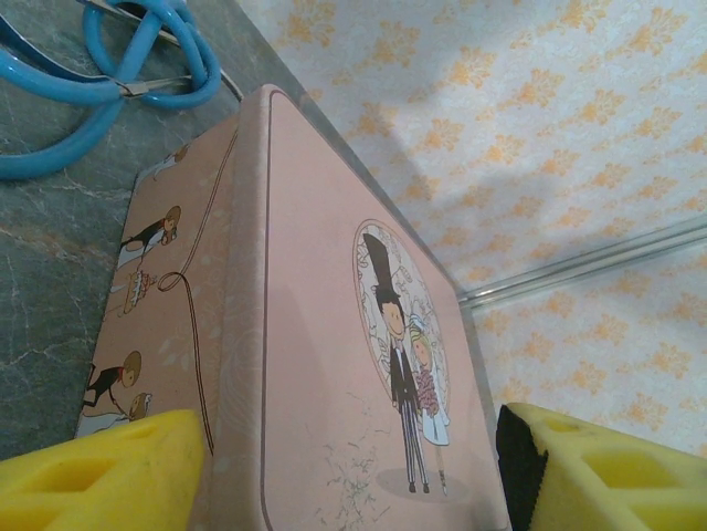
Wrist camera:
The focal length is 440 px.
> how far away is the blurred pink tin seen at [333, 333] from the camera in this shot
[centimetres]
approximately 15.1 cm
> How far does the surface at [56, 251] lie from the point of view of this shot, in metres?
approximately 0.167 m
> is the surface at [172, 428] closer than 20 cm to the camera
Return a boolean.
true
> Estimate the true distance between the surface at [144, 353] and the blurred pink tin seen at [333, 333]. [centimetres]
approximately 6.4 cm
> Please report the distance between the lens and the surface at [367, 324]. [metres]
approximately 0.177 m
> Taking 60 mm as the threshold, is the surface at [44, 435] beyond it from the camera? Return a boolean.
true
